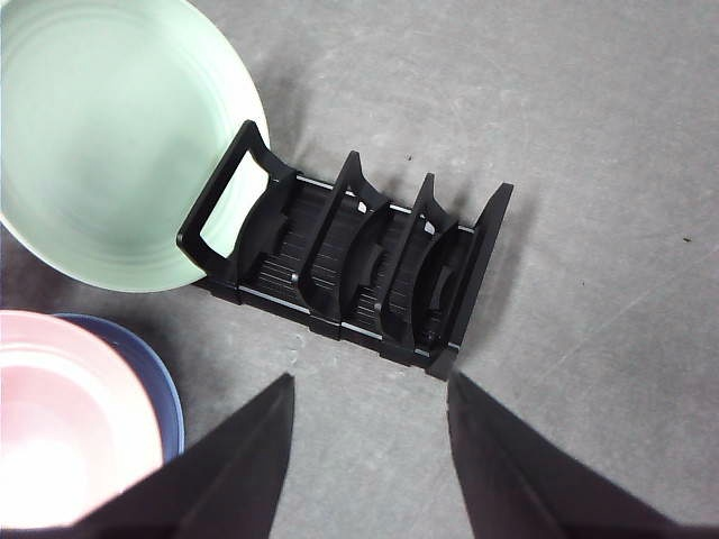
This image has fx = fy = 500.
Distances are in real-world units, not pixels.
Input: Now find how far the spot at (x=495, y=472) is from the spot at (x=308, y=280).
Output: Close to 249 mm.
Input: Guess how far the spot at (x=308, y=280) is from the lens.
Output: Looks like 325 mm.
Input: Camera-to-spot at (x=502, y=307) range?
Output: 372 mm from the camera.
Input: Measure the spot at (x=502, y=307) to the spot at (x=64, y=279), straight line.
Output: The distance is about 337 mm.
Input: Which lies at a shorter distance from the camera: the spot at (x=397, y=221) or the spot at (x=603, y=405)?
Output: The spot at (x=603, y=405) sits closer.
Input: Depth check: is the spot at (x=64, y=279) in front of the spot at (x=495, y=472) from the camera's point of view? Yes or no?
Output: No.
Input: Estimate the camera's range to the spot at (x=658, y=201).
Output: Close to 402 mm.
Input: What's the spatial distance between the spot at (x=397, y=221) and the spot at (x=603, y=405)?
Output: Roughly 193 mm in a straight line.
